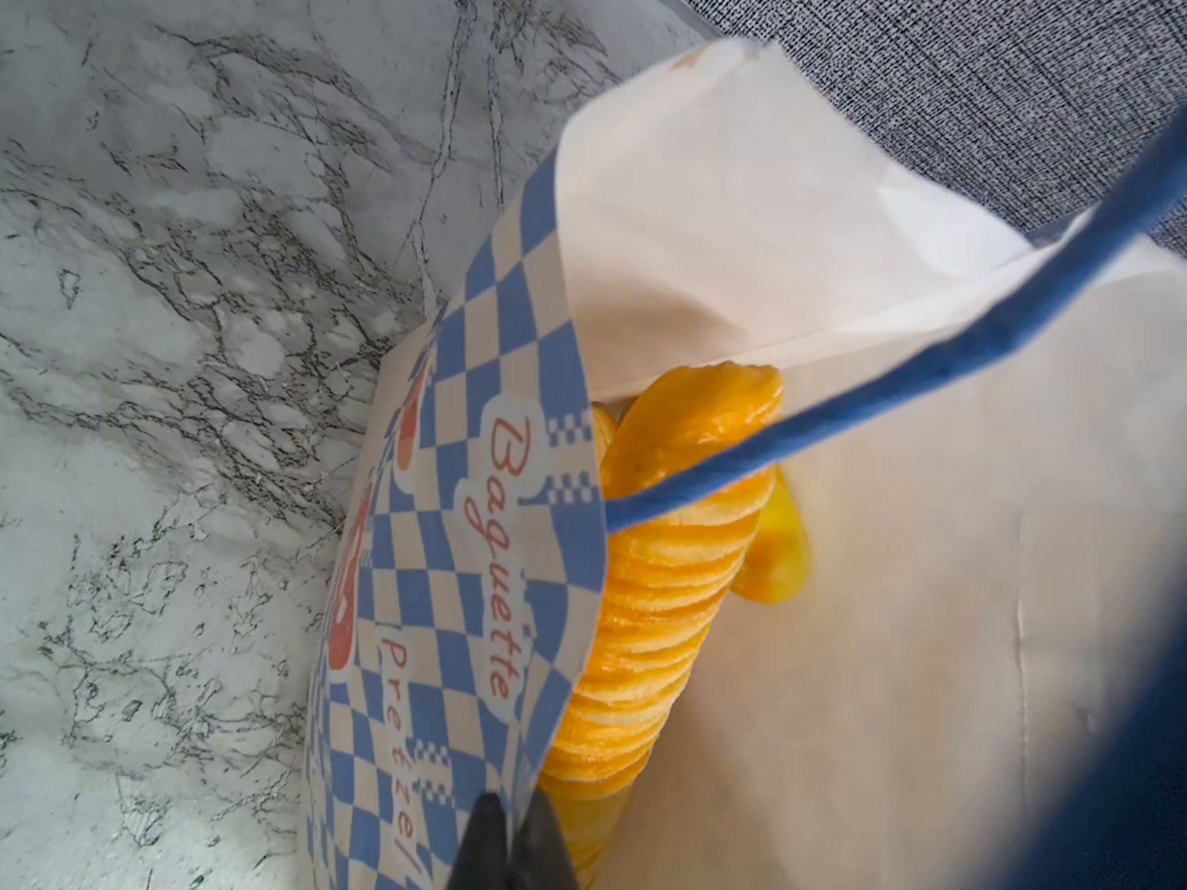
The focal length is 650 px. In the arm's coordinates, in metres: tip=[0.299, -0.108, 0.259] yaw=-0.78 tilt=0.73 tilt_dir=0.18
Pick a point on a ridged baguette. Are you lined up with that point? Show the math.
Ridged baguette: at (655, 616)
Going straight down, the gripper lands at: (469, 809)
Offset right in the image ≈ 0.076 m
Offset up in the image ≈ 0.019 m
Image right, in the arm's axes = (cos(yaw), sin(yaw)) = (cos(-0.78), sin(-0.78)) = (0.711, -0.703)
Image up, in the arm's axes = (-sin(yaw), cos(yaw)) = (0.703, 0.711)
Move = offset right × image right + offset up × image up = 0.076 × (0.711, -0.703) + 0.019 × (0.703, 0.711) = (0.067, -0.040) m
Goal = tip + move = (0.299, -0.108) + (0.067, -0.040) = (0.366, -0.148) m
Distance to move = √(0.067² + (-0.040)²) = 0.078 m
Lined up (within 0.02 m)? 0.078 ≥ 0.02, so no
